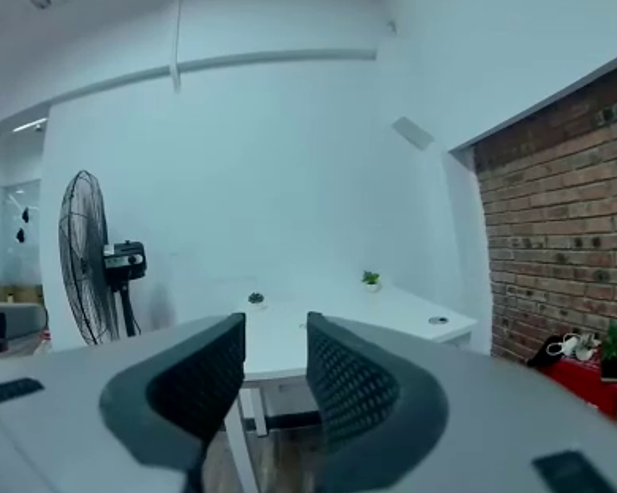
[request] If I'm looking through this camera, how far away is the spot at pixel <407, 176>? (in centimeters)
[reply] Close to 124.2 centimeters.
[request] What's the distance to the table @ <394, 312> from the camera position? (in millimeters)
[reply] About 897 millimeters.
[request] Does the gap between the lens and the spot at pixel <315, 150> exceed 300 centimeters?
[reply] Nope
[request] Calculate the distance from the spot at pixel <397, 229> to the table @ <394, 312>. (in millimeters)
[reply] ~503 millimeters
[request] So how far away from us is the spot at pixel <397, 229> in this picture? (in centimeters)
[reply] 124.7 centimeters from the camera.
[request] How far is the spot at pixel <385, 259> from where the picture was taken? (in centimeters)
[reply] Close to 124.2 centimeters.
